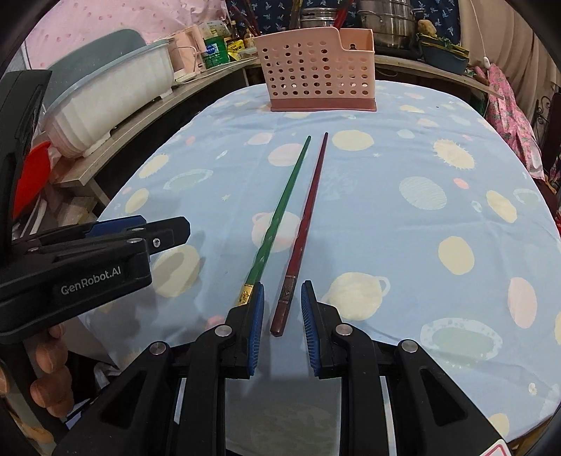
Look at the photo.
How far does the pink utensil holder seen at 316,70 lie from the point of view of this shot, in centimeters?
25.7 centimeters, roughly.
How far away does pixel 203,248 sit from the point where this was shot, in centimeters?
It's about 17.9 centimeters away.
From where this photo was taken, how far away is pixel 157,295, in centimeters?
The camera is 15.7 centimeters from pixel 157,295.
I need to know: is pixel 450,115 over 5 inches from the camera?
yes
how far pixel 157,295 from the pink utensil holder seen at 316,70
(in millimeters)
~354 millimeters
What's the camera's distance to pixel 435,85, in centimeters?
Estimated at 57.7 centimeters.
